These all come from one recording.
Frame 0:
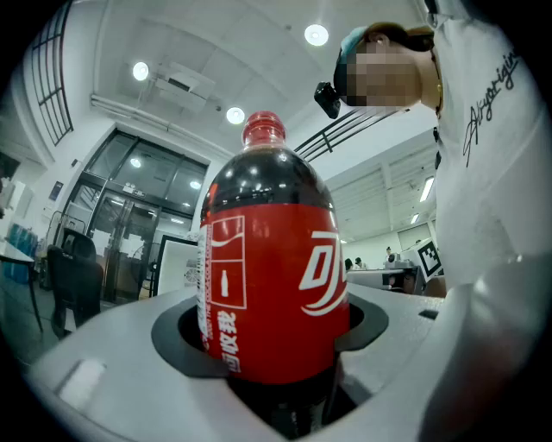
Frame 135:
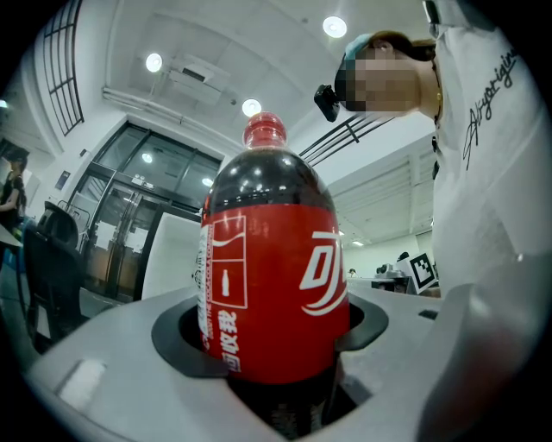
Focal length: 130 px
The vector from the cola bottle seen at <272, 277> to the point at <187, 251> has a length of 1.9 feet.
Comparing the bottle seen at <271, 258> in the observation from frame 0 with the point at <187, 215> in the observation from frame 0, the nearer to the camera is the bottle seen at <271, 258> in the observation from frame 0.
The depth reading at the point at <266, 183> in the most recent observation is 0.2 feet.
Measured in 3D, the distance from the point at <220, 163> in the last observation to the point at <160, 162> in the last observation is 5.7 feet.
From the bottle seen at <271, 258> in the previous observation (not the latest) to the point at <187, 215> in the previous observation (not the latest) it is 12.7 feet.
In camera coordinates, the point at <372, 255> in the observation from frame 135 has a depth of 14.7 feet.
